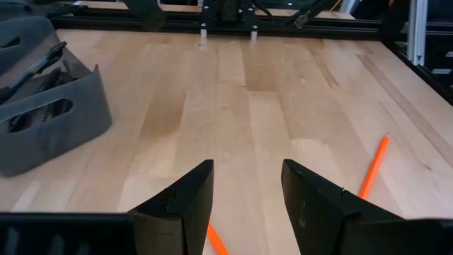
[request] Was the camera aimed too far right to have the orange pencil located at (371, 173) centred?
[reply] no
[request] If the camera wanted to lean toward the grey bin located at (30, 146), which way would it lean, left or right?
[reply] left
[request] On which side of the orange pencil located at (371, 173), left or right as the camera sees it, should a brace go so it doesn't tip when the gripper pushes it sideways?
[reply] right
